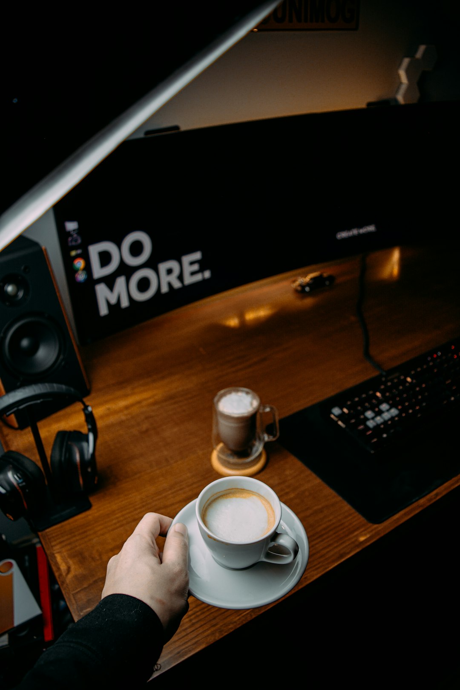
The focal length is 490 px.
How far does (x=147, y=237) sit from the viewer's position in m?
0.85

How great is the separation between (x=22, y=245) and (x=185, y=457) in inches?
18.2

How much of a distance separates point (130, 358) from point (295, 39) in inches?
34.6

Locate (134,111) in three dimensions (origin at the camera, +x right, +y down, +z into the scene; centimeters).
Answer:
(-5, -13, 28)

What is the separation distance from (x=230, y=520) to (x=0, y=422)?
20.6 inches

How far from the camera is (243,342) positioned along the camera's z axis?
1130mm

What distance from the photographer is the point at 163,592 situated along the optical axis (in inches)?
20.6

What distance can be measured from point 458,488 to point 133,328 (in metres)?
0.77

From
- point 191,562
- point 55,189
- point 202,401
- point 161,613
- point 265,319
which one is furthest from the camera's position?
point 265,319

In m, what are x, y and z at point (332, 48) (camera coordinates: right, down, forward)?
(0.27, -0.77, 1.27)

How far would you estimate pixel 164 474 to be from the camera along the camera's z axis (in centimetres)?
79

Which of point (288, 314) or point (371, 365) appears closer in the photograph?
point (371, 365)

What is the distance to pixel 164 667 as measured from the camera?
542 millimetres

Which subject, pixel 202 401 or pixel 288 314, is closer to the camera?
pixel 202 401

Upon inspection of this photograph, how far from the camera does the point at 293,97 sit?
50.4 inches

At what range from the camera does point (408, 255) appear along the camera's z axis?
150 centimetres

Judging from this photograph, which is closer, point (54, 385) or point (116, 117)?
point (116, 117)

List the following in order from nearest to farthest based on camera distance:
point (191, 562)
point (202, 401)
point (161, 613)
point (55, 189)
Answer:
1. point (55, 189)
2. point (161, 613)
3. point (191, 562)
4. point (202, 401)

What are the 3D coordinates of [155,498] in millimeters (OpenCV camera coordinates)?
(-115, 236, 751)

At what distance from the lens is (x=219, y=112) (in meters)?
1.19

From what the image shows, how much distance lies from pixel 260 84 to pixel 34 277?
767 mm

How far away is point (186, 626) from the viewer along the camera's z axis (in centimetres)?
58

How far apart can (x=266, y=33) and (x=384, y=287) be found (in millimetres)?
698
